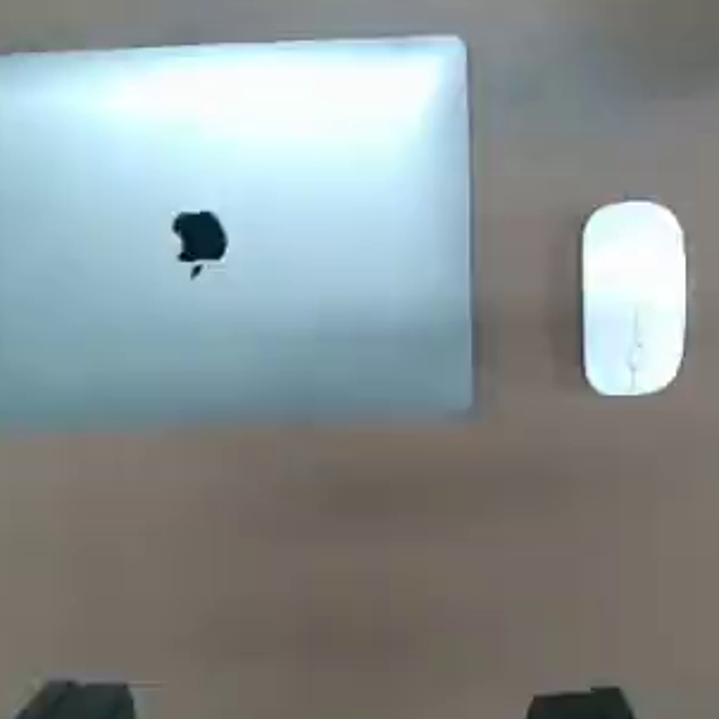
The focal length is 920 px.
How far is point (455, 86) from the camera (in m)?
0.502
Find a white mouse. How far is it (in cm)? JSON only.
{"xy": [632, 298], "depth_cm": 52.6}
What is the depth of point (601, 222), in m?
0.519
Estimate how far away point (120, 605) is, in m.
0.589
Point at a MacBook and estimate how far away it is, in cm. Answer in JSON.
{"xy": [198, 234], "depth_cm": 52.0}
